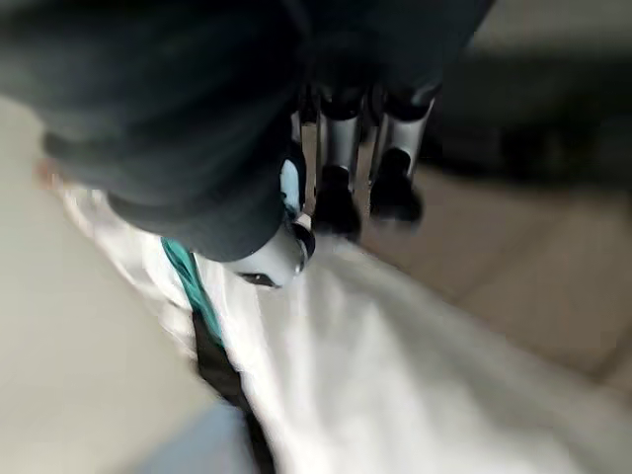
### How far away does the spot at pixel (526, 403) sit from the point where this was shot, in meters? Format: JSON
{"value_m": 0.14}

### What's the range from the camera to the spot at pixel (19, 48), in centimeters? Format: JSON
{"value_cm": 4}

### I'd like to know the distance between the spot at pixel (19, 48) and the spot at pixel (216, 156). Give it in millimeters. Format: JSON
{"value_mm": 29}

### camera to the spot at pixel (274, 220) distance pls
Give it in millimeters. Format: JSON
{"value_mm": 83}

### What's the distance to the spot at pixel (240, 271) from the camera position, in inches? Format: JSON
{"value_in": 4}

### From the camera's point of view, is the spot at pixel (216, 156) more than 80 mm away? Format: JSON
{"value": false}

